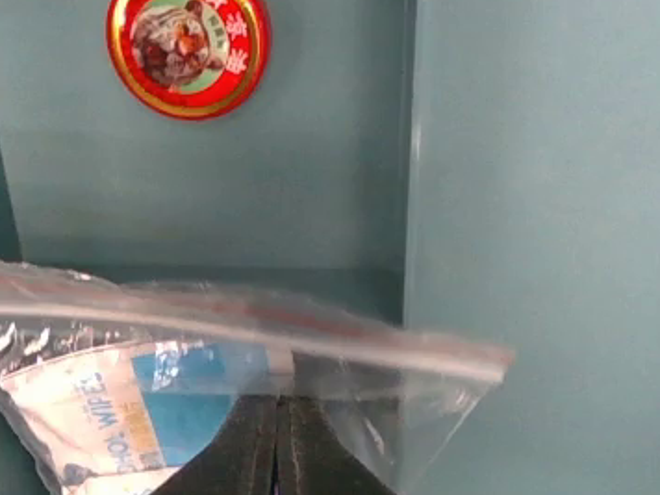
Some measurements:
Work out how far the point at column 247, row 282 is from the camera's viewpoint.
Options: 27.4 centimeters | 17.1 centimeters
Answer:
17.1 centimeters
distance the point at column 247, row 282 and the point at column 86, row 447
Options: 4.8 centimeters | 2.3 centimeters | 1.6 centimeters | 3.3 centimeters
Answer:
4.8 centimeters
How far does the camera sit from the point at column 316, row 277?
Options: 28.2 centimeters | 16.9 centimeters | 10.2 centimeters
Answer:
16.9 centimeters
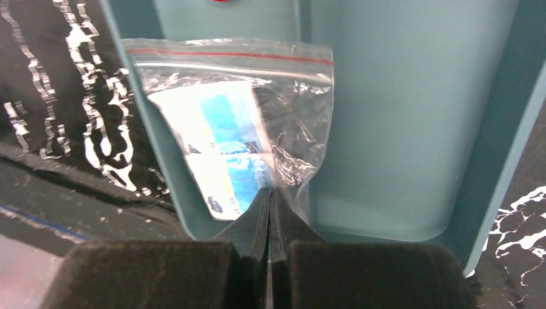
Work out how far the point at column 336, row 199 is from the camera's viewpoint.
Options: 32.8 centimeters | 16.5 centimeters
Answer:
16.5 centimeters
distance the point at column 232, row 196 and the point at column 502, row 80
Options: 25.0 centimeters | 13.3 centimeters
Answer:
13.3 centimeters
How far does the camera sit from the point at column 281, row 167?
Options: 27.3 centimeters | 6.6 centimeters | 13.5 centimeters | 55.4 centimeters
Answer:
13.5 centimeters
